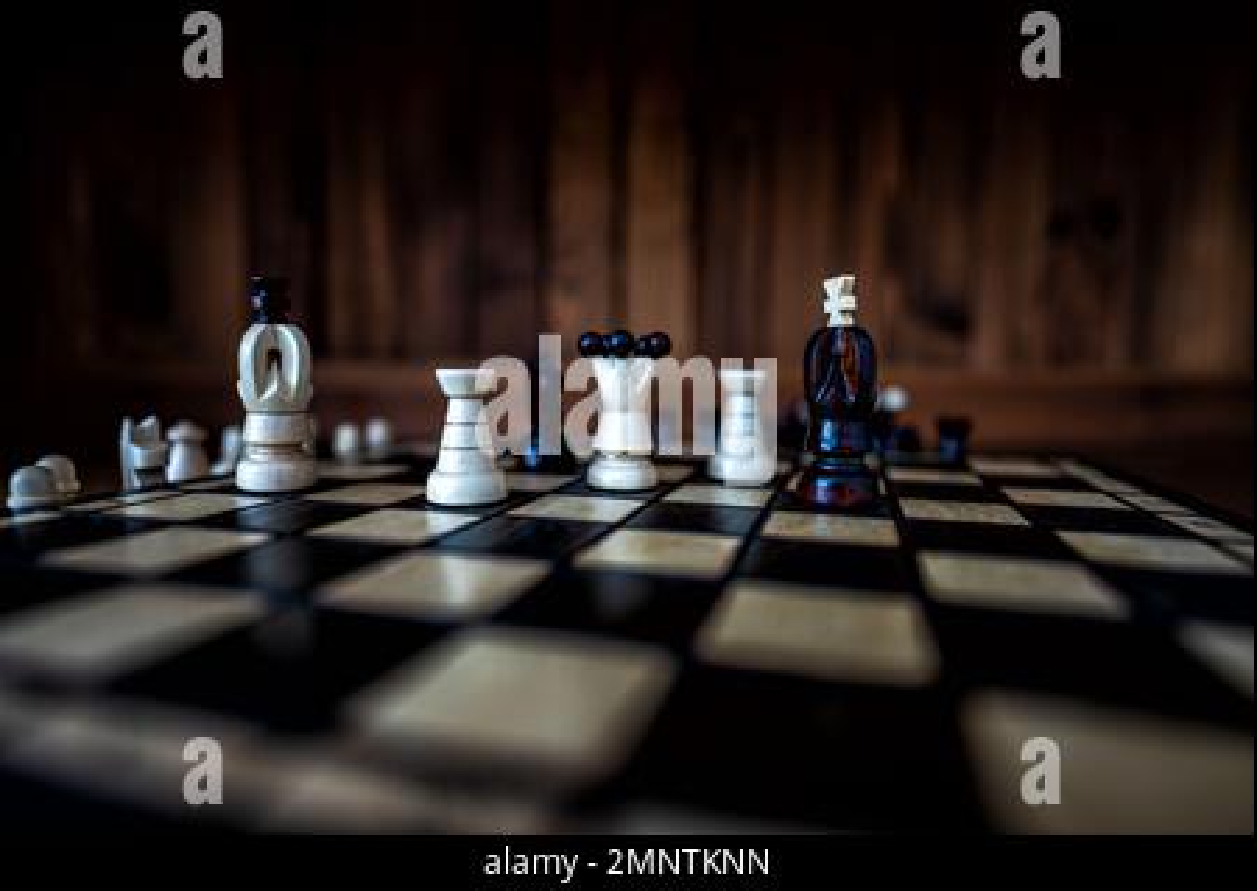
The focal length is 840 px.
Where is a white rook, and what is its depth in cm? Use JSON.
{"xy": [467, 442], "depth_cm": 30.1}
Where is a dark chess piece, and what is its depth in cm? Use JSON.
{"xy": [839, 406], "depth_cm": 30.0}
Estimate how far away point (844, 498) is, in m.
0.297
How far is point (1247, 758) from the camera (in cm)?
14.3
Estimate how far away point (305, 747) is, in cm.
14.1
